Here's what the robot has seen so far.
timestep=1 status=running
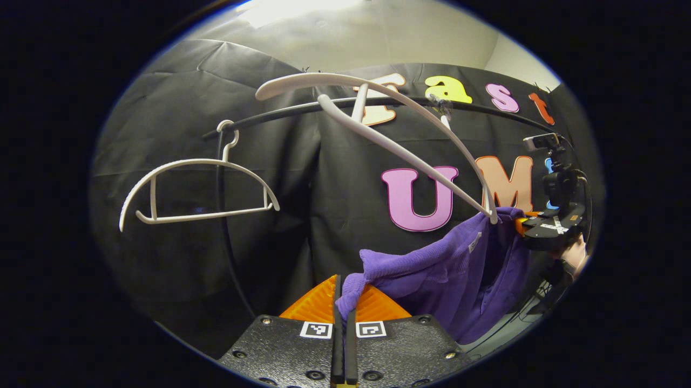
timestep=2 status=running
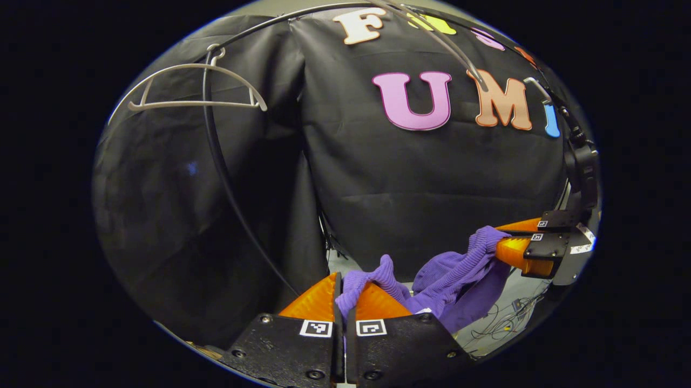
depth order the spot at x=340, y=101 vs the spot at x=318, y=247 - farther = spot at x=318, y=247
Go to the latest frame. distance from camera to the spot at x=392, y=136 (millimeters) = 557
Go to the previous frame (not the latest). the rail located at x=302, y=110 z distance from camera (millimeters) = 225
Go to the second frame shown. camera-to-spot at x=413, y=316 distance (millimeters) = 63
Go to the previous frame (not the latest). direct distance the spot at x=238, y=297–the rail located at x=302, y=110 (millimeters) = 560
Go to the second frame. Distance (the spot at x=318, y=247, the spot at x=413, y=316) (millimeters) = 673
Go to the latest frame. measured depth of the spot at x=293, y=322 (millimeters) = 60
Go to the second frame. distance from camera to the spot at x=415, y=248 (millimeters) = 671
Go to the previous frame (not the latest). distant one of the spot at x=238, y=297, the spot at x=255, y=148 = spot at x=255, y=148
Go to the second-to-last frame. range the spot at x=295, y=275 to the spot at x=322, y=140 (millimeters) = 689
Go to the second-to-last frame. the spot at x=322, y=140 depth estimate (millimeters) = 778
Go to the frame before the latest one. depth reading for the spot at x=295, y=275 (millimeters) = 611
